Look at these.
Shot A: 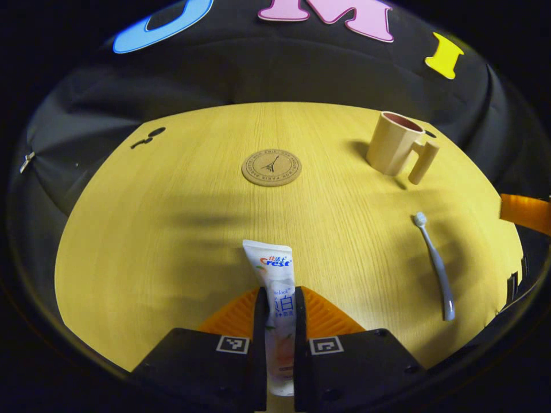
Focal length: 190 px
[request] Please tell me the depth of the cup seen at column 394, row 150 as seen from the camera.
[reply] About 229 millimeters.
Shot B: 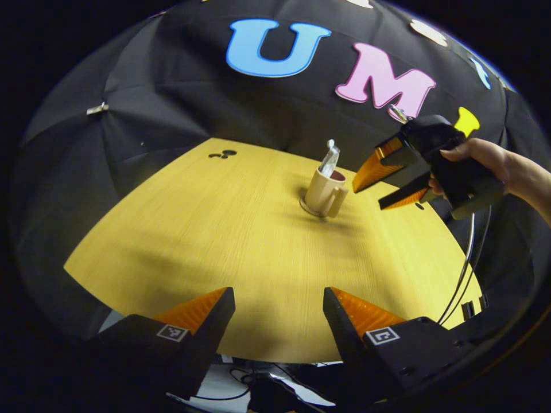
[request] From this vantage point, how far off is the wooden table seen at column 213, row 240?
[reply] It's about 315 millimeters away.
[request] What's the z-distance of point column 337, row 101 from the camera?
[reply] Looks like 526 millimeters.
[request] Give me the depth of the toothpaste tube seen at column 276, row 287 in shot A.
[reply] 127 millimeters.
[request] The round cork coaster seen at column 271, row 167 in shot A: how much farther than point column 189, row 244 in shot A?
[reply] About 81 millimeters.
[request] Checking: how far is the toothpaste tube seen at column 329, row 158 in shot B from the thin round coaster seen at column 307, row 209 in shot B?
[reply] The distance is about 153 millimeters.
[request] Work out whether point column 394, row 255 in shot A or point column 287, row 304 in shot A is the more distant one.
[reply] The more distant is point column 394, row 255 in shot A.
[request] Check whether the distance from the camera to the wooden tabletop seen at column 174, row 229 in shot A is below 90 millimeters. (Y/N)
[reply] N.
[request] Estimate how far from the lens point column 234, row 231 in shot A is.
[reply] Close to 207 millimeters.
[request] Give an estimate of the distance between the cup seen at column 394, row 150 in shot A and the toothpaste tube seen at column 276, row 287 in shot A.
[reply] About 269 millimeters.
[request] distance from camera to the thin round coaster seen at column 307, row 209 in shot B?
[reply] Estimated at 456 millimeters.
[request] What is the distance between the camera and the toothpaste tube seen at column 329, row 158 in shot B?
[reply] It's about 400 millimeters away.
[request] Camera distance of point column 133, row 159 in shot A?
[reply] Its depth is about 316 millimeters.
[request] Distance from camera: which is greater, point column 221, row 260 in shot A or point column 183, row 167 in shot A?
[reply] Looks like point column 183, row 167 in shot A.
